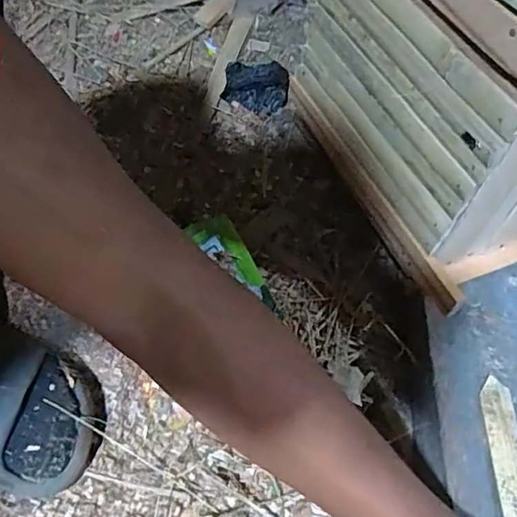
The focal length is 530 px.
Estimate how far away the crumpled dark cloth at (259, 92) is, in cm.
68.7
